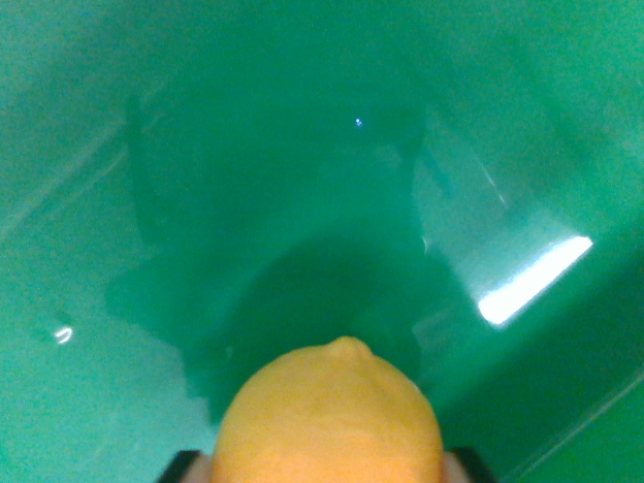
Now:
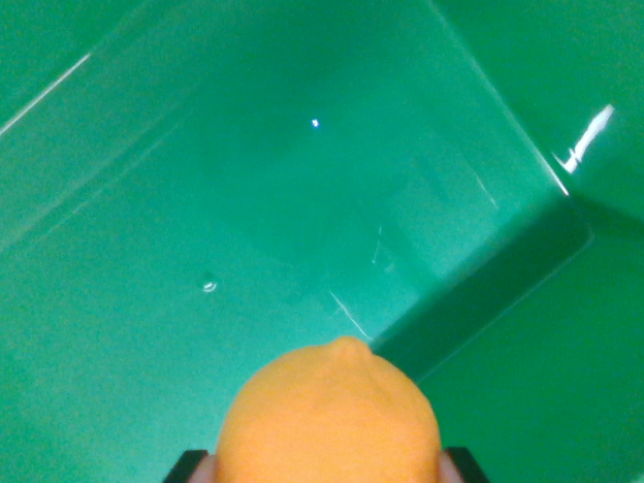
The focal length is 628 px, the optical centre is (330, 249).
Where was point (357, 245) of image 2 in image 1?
[357, 251]
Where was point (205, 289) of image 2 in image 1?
[53, 340]
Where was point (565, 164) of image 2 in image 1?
out of view
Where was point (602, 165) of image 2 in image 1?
out of view
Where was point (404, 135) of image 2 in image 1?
[451, 29]
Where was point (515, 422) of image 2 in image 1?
out of view
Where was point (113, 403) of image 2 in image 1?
out of view
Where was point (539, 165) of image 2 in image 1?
out of view
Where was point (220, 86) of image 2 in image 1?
out of view
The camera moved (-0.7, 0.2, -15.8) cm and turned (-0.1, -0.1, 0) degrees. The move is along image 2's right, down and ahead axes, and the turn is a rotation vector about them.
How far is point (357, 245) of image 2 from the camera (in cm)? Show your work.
In image 1: (357, 251)
Lens distortion: small
With the camera's turn undone = (357, 251) rotated by (0.1, 0.1, 0) degrees = (358, 250)
Disparity in y = 250 - 245 = 5 px, too small to triangulate
Depth: about 32.3 cm
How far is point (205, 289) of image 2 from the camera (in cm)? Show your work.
In image 1: (53, 340)
Lens distortion: small
With the camera's turn undone = (53, 340) rotated by (0.1, 0.1, 0) degrees = (54, 339)
Disparity in x = 54 - 205 = -151 px
Pixels from centre = 54 - 330 = -276 px
Depth = (focal length * move right - pixels from centre * move ahead) / disparity = (628 * (-0.7) - (-276) * (-15.8)) / (-151) = (-439.6 - 4360.8) / (-151) = -4800.4 / (-151) = 31.8 cm
